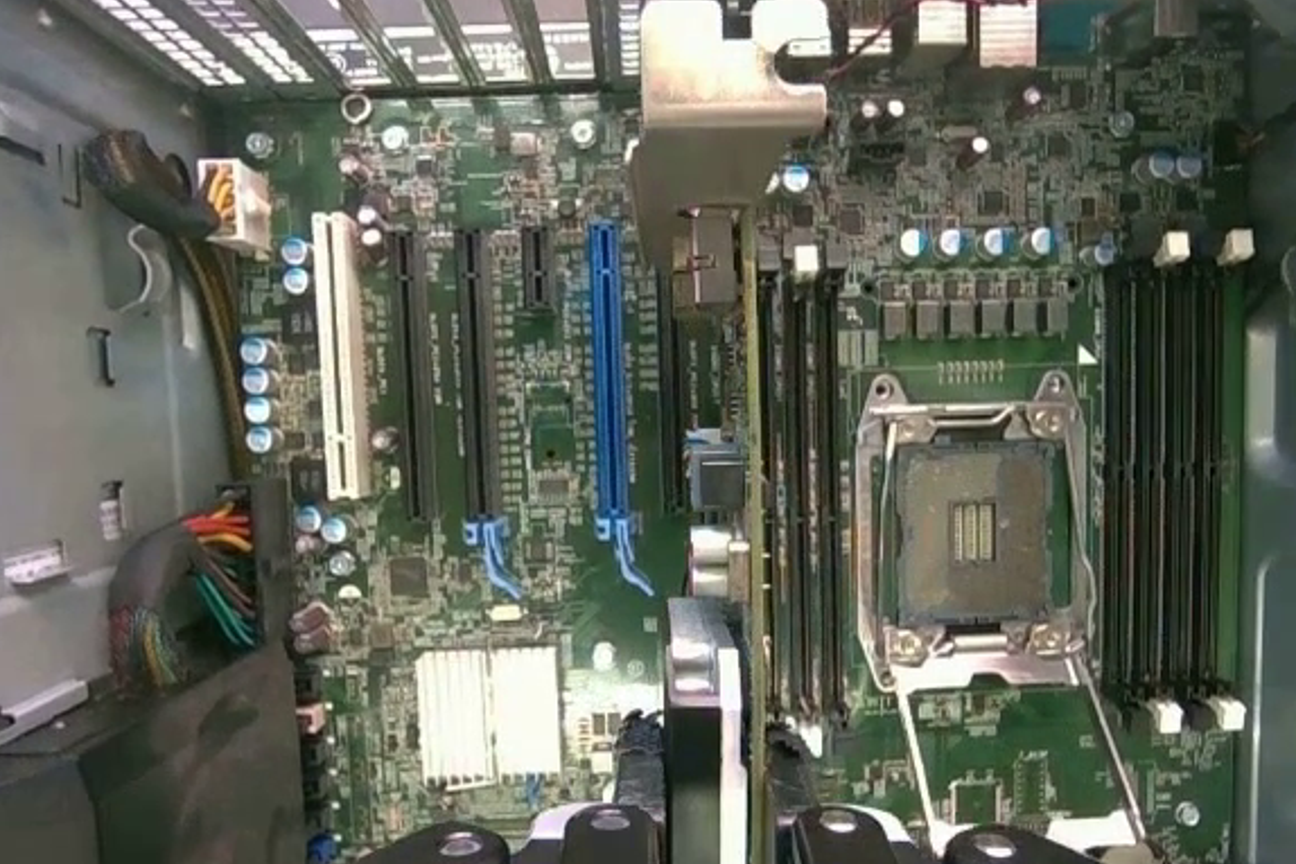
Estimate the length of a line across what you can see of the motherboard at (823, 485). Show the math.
True size ≈ 30.2 cm
Endpoints: (296, 527), (1235, 453)
Size in pixels = √((1235 − 296)² + (527 − 453)²) = 942 px
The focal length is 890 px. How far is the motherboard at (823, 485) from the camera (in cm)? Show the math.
Distance from the camera = focal length × true size ÷ size in pixels = 890 × 30.2 ÷ 942 = 28.5 cm
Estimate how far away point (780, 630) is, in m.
0.287
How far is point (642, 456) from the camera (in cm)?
28.3
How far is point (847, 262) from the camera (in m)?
0.280
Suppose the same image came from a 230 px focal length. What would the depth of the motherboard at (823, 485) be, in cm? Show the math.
Distance from the camera = focal length × true size ÷ size in pixels = 230 × 30.2 ÷ 942 = 7.4 cm
